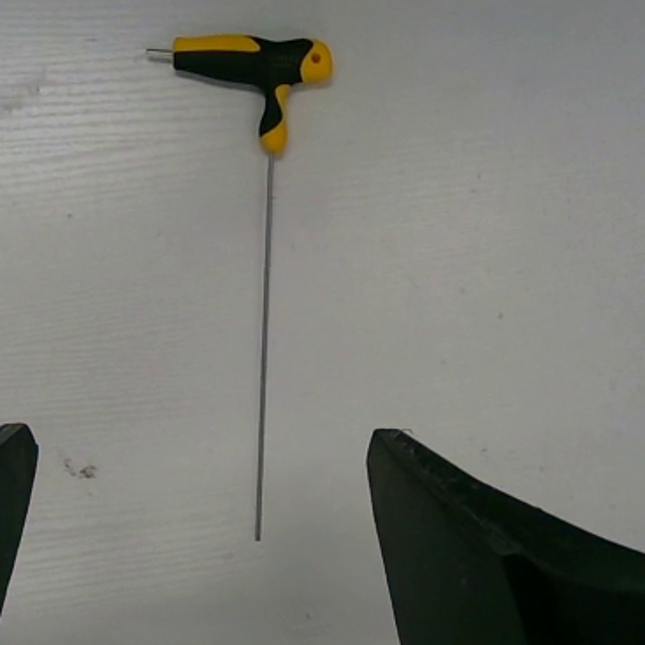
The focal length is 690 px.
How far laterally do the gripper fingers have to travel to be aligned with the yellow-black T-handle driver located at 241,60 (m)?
Right 0.012 metres.
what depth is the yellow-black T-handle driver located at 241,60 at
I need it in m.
0.326 metres.
